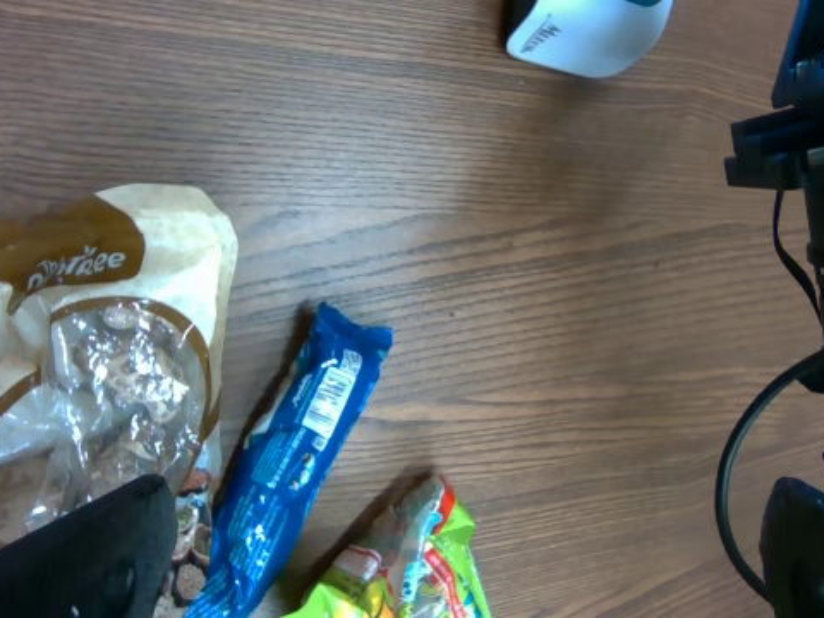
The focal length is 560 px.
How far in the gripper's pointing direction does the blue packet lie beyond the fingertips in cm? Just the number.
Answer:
16.3
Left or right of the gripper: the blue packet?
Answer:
left
